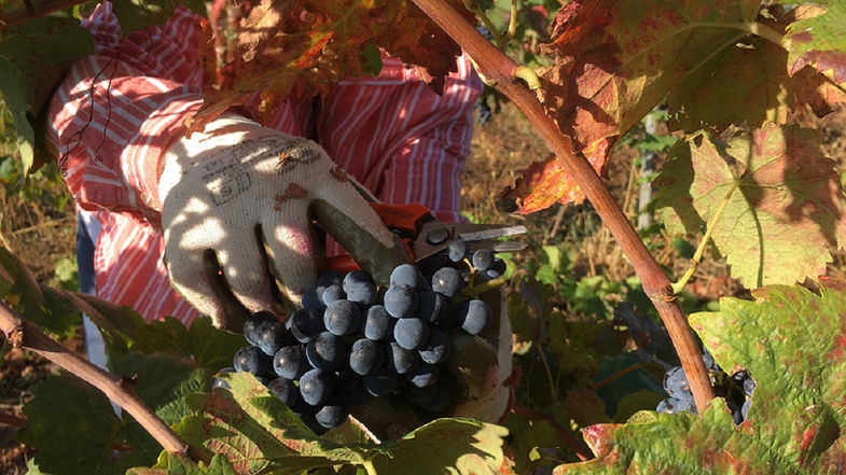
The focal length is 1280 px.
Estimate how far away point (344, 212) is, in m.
0.61
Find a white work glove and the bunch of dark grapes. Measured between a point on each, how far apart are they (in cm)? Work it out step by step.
White work glove: at (258, 218), depth: about 61.5 cm
Bunch of dark grapes: at (370, 337), depth: about 54.0 cm
Difference across the image: about 7.7 cm
Depth difference = 61.5 - 54.0 = 7.5 cm
Straight-line distance = sqrt(difference across the image^2 + depth difference^2) = sqrt(7.7^2 + 7.5^2) = 10.7 cm
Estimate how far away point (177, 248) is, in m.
0.62
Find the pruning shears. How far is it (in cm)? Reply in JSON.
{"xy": [434, 233], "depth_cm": 61.4}
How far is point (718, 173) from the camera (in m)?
0.55
